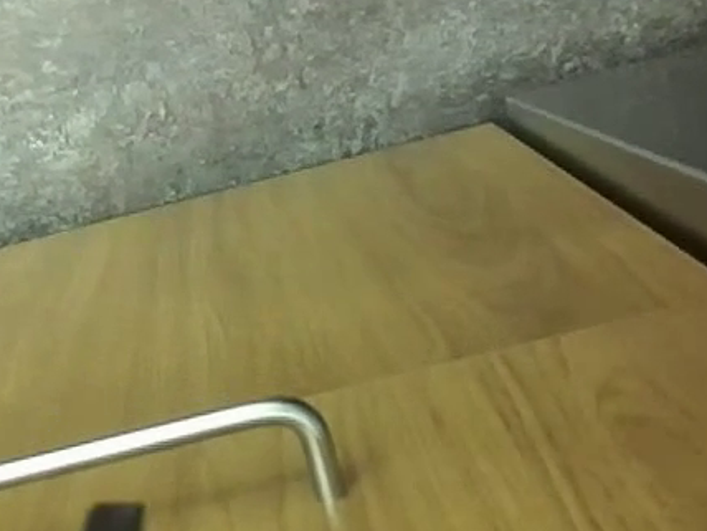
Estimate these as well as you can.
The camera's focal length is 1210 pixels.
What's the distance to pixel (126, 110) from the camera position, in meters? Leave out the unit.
1.007
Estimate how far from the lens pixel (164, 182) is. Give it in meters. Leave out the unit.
1.026
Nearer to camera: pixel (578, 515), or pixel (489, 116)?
pixel (578, 515)
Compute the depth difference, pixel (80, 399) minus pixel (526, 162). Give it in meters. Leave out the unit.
-0.246
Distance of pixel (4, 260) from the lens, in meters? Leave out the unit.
0.880
